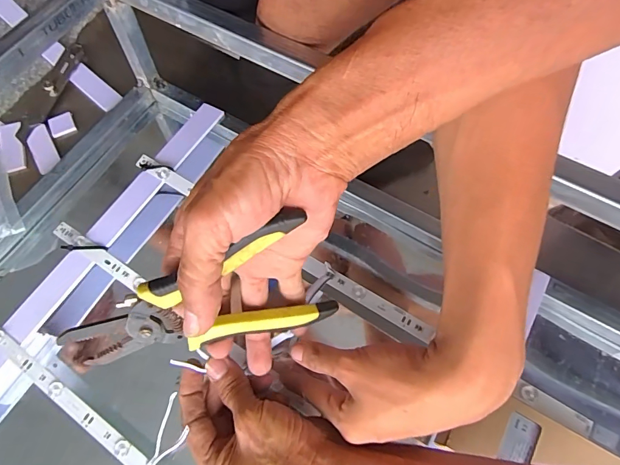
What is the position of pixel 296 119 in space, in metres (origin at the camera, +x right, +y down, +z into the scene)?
(-0.007, -0.056, 0.198)

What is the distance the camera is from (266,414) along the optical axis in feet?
0.880

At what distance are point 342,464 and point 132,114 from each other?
428mm

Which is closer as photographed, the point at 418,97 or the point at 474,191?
the point at 418,97

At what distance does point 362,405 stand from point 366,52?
0.640 feet

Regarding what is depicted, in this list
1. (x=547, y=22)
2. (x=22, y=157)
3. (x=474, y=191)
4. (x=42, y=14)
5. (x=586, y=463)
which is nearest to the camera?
(x=547, y=22)

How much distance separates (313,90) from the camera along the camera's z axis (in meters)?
0.198

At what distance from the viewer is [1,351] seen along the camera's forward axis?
1.095 feet

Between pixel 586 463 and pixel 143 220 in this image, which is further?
pixel 143 220

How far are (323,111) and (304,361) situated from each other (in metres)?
0.177

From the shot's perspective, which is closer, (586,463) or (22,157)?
(586,463)

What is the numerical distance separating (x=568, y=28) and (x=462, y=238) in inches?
4.18

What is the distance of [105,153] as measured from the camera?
1.496 ft

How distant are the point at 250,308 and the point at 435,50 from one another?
185 millimetres

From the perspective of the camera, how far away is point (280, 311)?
270 mm

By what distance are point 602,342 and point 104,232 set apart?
481mm

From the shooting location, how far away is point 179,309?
0.233 metres

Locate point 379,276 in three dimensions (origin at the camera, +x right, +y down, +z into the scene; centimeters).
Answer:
(9.5, 6.0, 56.5)

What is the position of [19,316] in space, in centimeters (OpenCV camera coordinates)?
(-26.5, 7.7, 34.4)

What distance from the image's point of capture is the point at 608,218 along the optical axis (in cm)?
27.0

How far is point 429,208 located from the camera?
43.3 cm

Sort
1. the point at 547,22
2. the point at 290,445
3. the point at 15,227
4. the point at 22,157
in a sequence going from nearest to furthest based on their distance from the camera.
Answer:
1. the point at 547,22
2. the point at 290,445
3. the point at 15,227
4. the point at 22,157

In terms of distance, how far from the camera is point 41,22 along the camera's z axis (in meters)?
0.322
